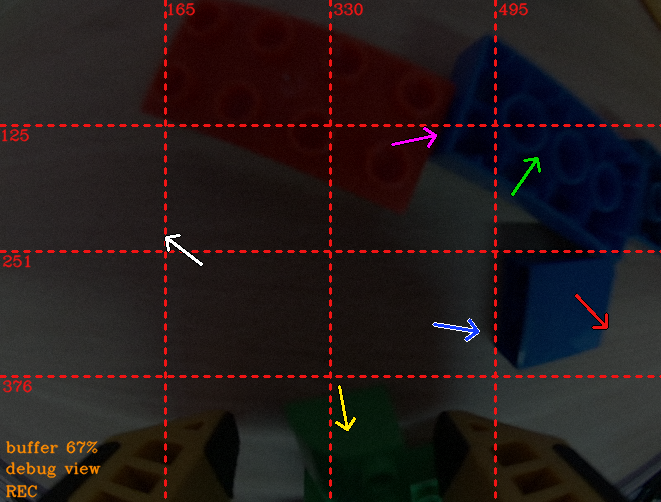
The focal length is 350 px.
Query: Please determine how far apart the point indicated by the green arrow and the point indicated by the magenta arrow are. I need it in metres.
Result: 0.026 m
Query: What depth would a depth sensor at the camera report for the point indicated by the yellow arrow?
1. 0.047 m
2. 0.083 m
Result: 2.
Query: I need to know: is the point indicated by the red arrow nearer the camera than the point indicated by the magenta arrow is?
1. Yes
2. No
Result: 2.
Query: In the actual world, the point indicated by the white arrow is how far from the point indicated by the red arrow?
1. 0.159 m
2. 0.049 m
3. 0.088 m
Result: 1.
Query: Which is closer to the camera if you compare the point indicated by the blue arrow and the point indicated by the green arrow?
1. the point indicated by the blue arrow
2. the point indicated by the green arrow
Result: 2.
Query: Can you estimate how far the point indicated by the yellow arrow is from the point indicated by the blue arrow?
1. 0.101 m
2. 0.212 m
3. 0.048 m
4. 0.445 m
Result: 3.
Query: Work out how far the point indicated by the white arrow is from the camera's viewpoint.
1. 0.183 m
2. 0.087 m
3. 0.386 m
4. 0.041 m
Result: 2.
